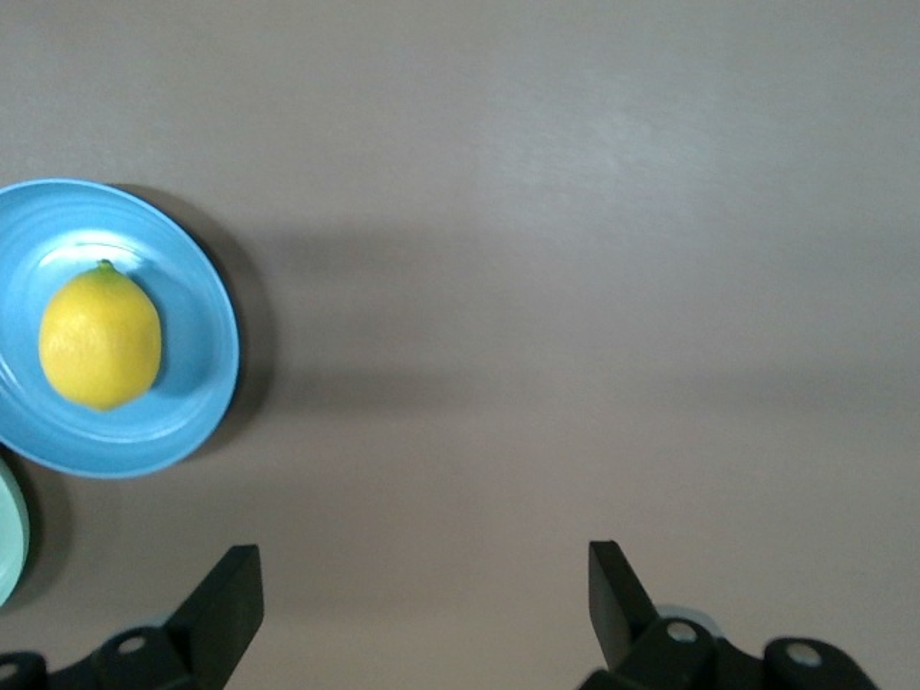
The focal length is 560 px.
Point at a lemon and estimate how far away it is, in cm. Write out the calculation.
Position in the image: (101, 341)
Opposite edges: (65, 284), (134, 398)
Size in pixels = √((134 - 65)² + (398 - 284)²) = 133 px
Physical size ≈ 7.8 cm
Depth = focal length × physical size / size in pixels = 560 × 7.8 / 133 = 32.8 cm
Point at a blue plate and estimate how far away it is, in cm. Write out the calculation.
Position in the image: (62, 226)
Opposite edges: (120, 191), (120, 476)
Size in pixels = 476 - 191 = 285 px
Physical size ≈ 19.2 cm
Depth = focal length × physical size / size in pixels = 560 × 19.2 / 285 = 37.7 cm
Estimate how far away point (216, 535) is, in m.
0.420
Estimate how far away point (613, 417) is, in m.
0.393
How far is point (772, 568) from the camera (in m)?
0.423
